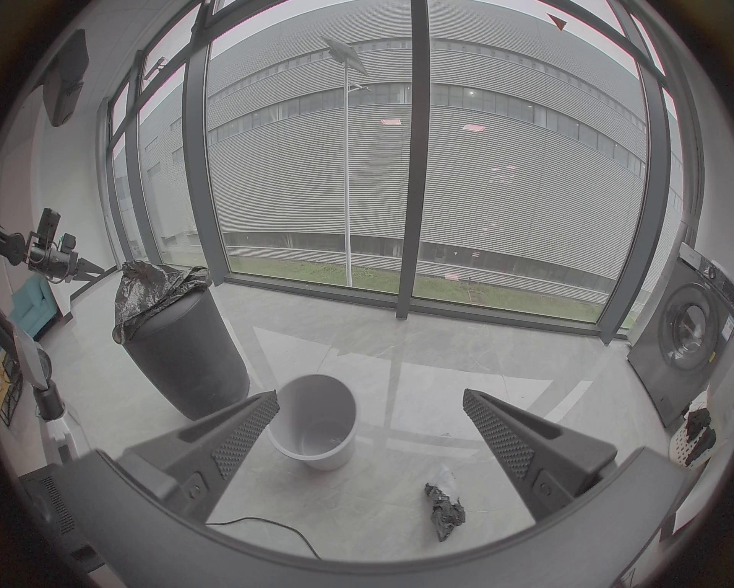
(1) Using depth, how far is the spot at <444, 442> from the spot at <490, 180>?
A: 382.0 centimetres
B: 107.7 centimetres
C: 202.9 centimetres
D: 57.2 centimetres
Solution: B
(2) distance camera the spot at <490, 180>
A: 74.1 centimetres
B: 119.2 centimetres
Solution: A
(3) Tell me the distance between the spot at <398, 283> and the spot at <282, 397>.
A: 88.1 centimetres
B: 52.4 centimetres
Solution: A
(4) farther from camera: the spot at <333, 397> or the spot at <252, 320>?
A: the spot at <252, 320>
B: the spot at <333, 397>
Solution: A
